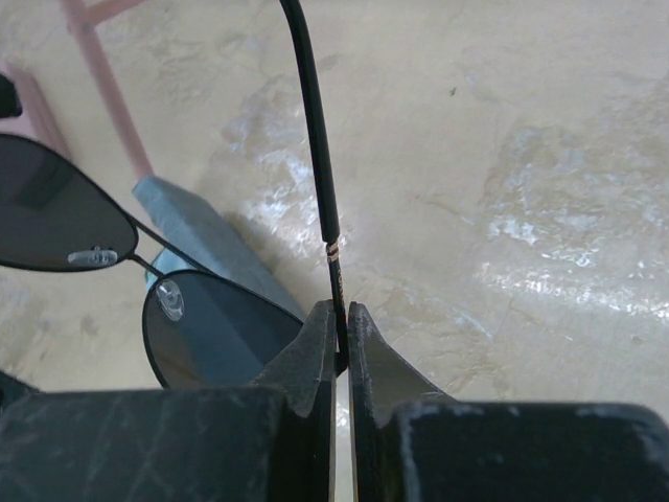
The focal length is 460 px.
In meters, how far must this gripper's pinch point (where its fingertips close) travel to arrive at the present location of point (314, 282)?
0.18

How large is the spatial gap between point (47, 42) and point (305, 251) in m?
0.41

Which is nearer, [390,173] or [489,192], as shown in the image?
[489,192]

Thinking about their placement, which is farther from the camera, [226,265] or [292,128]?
[292,128]

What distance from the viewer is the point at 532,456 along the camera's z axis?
0.03 metres

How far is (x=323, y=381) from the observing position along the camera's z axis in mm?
83

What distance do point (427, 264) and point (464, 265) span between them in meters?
0.03

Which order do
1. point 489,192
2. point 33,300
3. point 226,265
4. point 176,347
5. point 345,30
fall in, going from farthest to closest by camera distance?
point 33,300
point 345,30
point 489,192
point 226,265
point 176,347

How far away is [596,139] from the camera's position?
27.4 cm

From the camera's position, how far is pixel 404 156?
0.32m

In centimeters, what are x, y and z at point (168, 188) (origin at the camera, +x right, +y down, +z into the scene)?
(-11.0, -4.1, 30.6)

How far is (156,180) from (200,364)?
186 mm

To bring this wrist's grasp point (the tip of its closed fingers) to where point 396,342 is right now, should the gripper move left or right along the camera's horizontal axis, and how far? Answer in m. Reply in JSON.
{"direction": "right", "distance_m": 0.039}

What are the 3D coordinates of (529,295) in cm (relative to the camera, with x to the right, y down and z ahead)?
(11.9, 2.7, 27.3)

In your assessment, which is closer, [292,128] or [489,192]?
[489,192]

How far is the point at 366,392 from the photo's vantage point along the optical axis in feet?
0.25

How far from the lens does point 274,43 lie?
385mm

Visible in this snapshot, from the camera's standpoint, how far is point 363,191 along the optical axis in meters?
0.33

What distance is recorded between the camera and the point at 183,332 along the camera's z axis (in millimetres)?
152

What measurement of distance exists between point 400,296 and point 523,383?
0.09 m

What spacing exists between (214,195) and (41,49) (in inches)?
12.46

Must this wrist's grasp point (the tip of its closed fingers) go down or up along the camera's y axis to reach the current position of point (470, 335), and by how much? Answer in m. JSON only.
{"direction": "down", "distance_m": 0.025}

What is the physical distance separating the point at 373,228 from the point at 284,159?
96 mm

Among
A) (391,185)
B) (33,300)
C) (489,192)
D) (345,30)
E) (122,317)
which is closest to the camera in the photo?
(489,192)

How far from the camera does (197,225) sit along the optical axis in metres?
0.29

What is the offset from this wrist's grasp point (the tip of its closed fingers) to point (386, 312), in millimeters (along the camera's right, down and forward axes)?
(33, 13, 158)

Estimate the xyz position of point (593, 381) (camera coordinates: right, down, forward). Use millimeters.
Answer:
(148, 74, 252)
